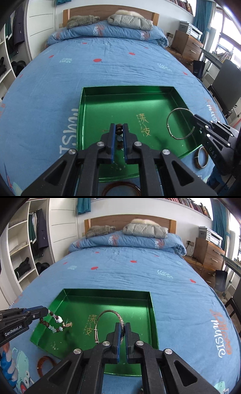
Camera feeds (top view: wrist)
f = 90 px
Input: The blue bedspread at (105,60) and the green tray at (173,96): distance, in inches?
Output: About 13.6 inches.
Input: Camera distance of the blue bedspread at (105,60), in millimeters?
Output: About 421 millimeters.
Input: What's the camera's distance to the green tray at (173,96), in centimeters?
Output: About 28.8 centimeters.
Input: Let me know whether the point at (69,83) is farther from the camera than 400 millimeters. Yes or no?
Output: No.
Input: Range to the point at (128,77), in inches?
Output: About 13.5 inches.
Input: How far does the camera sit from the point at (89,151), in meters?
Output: About 0.063 meters.
